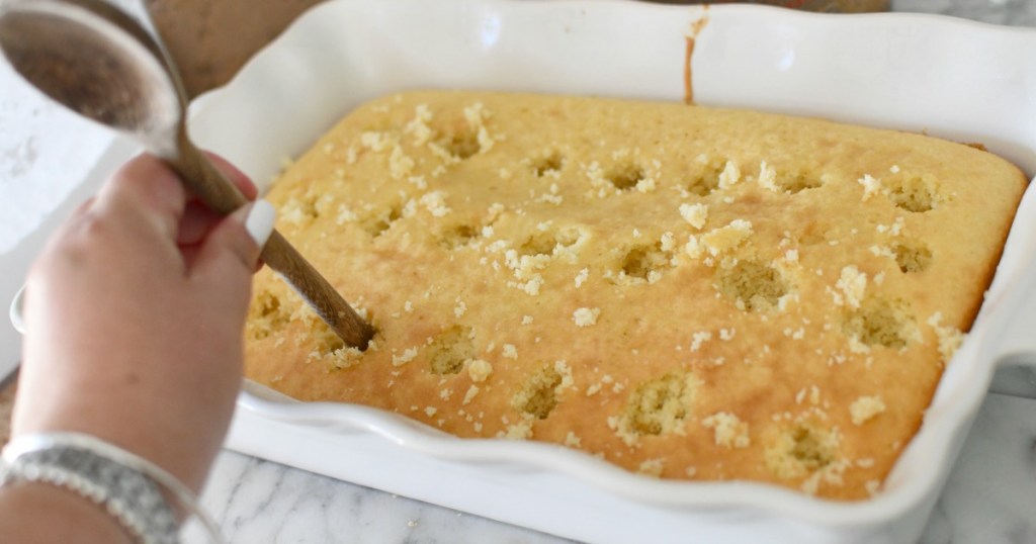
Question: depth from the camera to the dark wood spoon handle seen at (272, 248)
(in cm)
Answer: 48.0cm

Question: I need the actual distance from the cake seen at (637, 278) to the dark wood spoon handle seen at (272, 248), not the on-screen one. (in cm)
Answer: 14.3cm

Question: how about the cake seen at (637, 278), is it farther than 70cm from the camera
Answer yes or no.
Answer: no

